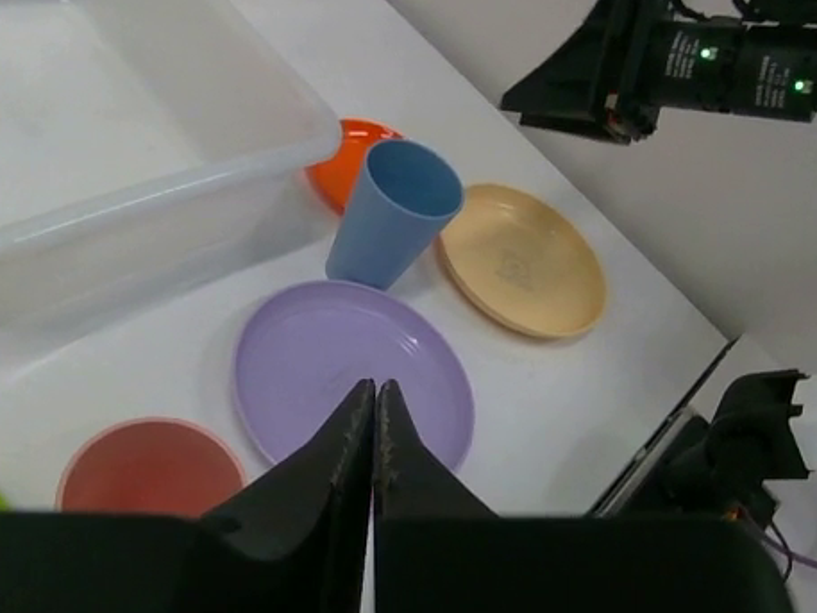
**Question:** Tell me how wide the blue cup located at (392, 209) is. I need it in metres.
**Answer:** 0.076

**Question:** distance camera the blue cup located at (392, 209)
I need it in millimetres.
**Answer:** 532

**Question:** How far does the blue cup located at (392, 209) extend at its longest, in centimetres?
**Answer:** 12.5

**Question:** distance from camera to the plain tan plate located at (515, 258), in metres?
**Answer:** 0.746

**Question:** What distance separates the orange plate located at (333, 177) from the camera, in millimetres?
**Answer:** 690

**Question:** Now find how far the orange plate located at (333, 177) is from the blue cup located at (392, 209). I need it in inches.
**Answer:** 7.0

